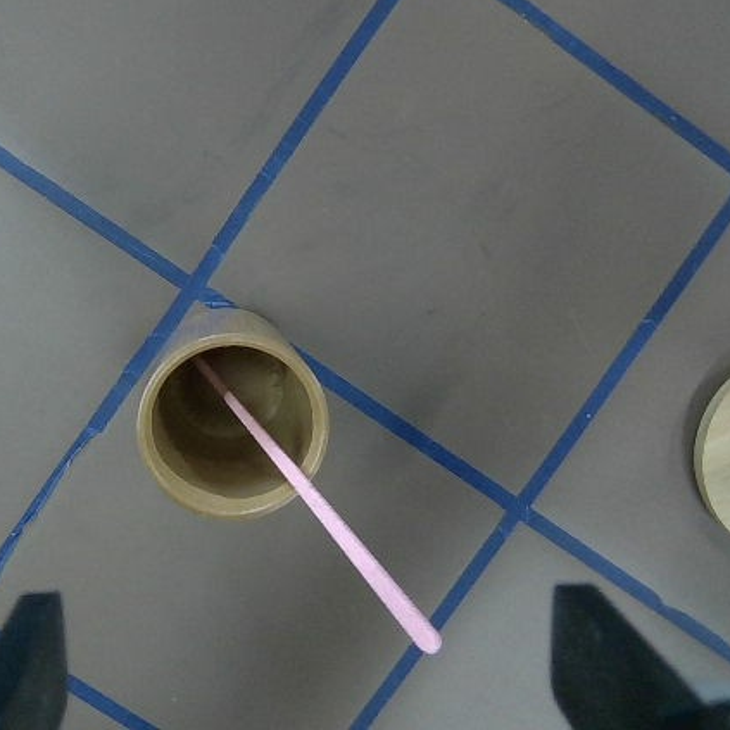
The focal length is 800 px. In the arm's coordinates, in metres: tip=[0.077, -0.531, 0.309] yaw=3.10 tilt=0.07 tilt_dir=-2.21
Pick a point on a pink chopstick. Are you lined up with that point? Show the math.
Pink chopstick: pixel (399, 604)
Going straight down, the gripper lands at: (252, 425)
Gap right in the image ≈ 0.045 m
Gap up in the image ≈ -0.045 m
Image right, in the arm's axes = (cos(yaw), sin(yaw)) = (cos(3.10), sin(3.10)) = (-0.999, 0.042)
Image up, in the arm's axes = (-sin(yaw), cos(yaw)) = (-0.042, -0.999)
Move = gap right × image right + gap up × image up = 0.045 × (-0.999, 0.042) + (-0.045) × (-0.042, -0.999) = (-0.043, 0.047) m
Goal = tip + move = (0.077, -0.531) + (-0.043, 0.047) = (0.034, -0.484) m
Distance to move = √((-0.043)² + 0.047²) = 0.064 m
Lined up (within 0.02 m)? 0.064 ≥ 0.02, so no
